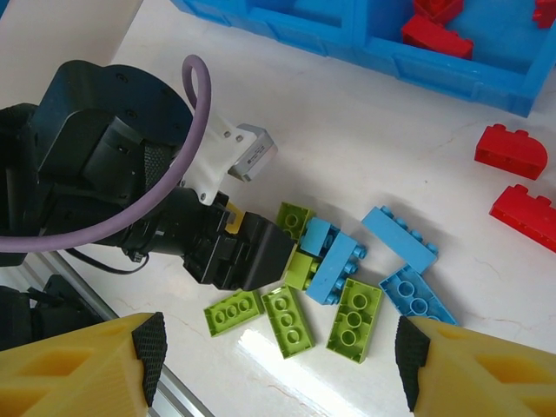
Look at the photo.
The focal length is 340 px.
Determine whether the red lego located at (518, 154) is within 0.47 m of the end-effector fingertips. Format: JSON
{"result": true}
The blue brick located at (420, 255) is on the left or the right of the end effector? Format: JSON
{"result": "right"}
How far forward of the tool tip is the blue brick located at (420, 255), along the tool axis in meters? Format: JSON
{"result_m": 0.155}
